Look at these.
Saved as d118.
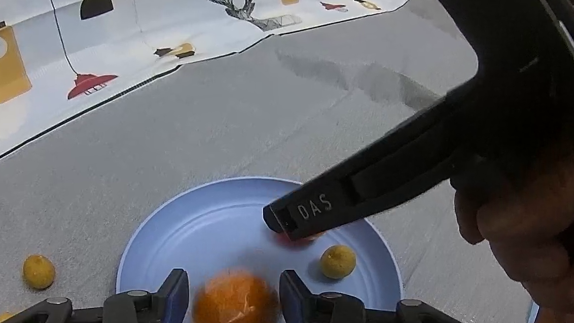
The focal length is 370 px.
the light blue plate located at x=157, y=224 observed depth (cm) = 28.5
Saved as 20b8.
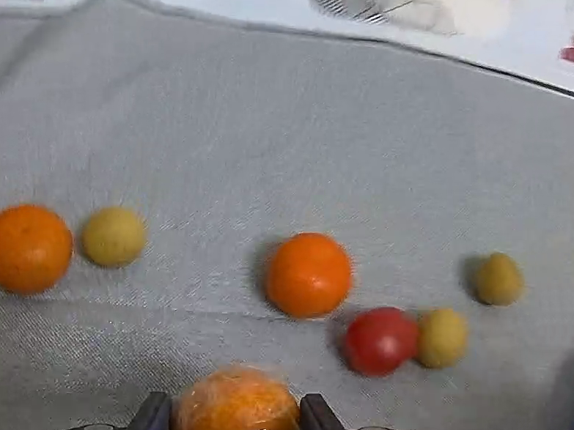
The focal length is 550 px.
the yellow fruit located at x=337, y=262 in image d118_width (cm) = 3.0
